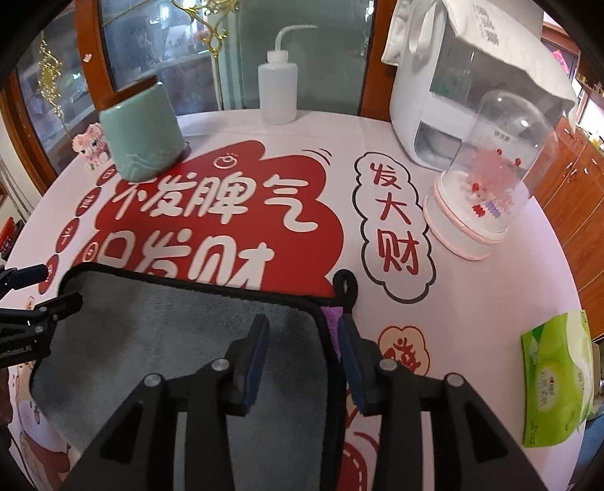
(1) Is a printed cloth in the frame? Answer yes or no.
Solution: yes
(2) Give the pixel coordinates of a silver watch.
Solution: not in the image
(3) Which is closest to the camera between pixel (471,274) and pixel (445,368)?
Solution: pixel (445,368)
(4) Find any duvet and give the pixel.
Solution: no duvet in view
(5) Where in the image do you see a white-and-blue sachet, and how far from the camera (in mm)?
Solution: no white-and-blue sachet in this image
